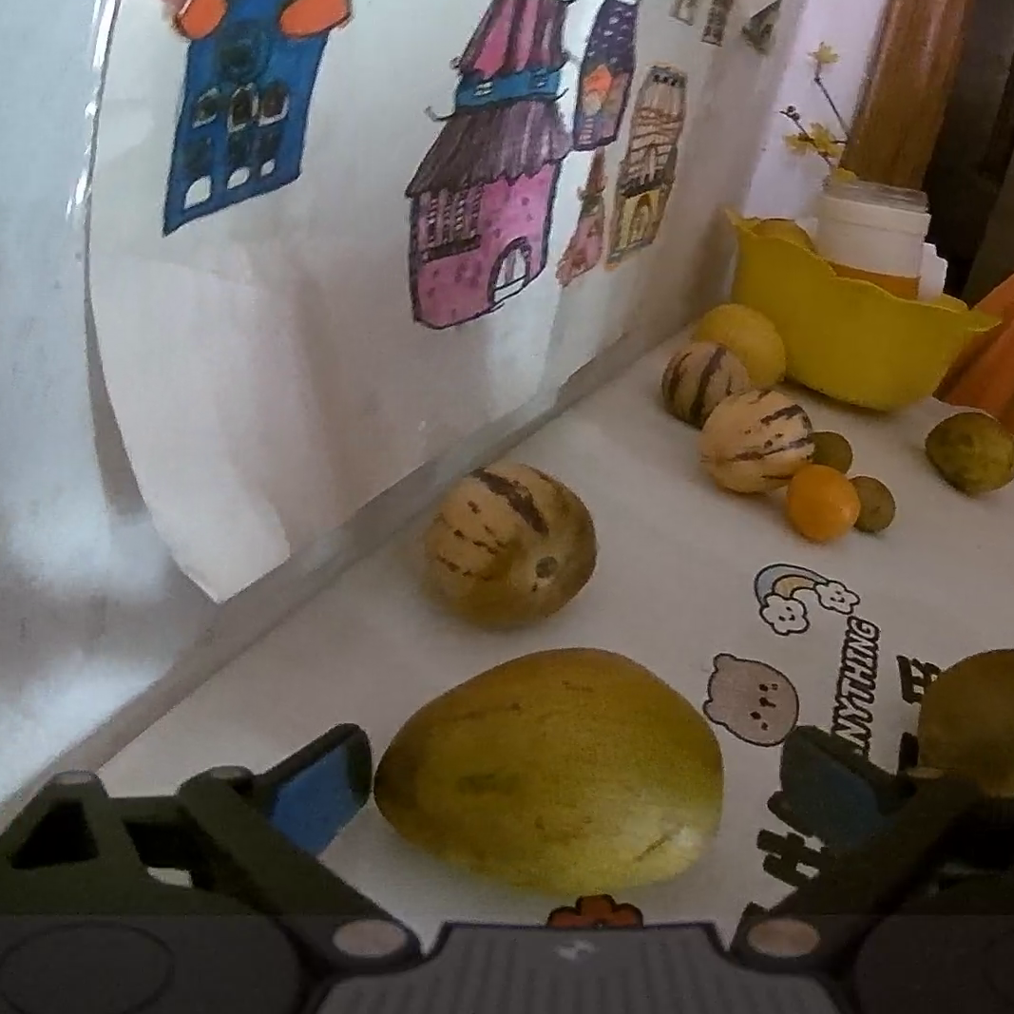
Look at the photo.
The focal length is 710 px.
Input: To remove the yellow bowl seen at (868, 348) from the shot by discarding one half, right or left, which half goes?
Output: right
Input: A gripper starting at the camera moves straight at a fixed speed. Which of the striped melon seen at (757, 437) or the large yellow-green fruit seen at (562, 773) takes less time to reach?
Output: the large yellow-green fruit
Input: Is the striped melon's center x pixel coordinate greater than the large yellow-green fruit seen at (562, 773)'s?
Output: yes
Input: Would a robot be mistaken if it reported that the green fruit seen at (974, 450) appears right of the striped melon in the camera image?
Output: no
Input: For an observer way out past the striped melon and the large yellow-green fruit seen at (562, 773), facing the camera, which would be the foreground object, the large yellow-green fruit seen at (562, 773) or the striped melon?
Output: the striped melon
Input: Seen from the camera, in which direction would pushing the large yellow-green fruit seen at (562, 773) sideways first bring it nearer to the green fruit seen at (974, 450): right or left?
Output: right
